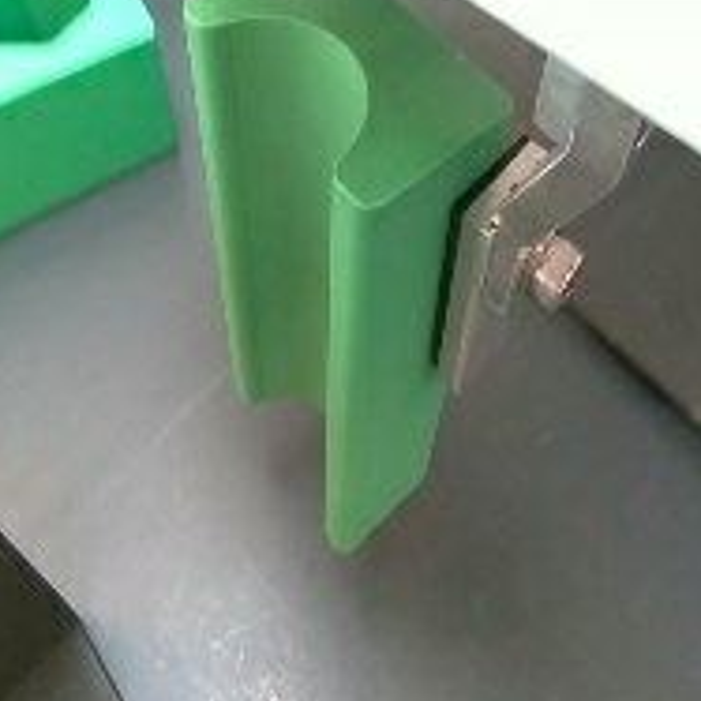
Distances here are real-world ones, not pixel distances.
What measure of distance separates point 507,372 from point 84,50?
8.34 inches

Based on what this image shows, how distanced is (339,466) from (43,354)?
6.47 inches

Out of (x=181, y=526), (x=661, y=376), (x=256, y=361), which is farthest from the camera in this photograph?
(x=661, y=376)

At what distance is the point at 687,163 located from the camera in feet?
0.75

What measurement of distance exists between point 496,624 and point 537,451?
5.5 centimetres

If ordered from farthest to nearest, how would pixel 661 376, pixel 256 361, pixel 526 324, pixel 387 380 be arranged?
1. pixel 526 324
2. pixel 661 376
3. pixel 256 361
4. pixel 387 380

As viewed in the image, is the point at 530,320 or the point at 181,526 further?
the point at 530,320

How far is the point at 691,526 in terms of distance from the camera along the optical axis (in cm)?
21.9

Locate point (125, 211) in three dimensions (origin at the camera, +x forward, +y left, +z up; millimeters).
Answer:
(282, 109, 51)

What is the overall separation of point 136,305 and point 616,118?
21.4cm

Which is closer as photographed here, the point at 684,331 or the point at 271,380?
the point at 271,380

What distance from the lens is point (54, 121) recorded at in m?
0.26

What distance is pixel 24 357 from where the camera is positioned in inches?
9.60

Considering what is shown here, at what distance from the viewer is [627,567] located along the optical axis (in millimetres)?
211

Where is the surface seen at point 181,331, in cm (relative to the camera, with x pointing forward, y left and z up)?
(25.2, 7.3, 0.6)

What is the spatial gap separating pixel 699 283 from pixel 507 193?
159 millimetres

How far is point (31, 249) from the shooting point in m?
0.27

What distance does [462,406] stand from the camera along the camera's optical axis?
0.784 feet

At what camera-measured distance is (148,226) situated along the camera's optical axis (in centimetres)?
27.8

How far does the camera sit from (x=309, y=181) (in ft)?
0.46

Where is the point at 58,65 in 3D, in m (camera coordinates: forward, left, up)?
(0.250, 0.127, 0.093)

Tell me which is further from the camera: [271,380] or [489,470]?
[489,470]

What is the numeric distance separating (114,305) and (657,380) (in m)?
0.23
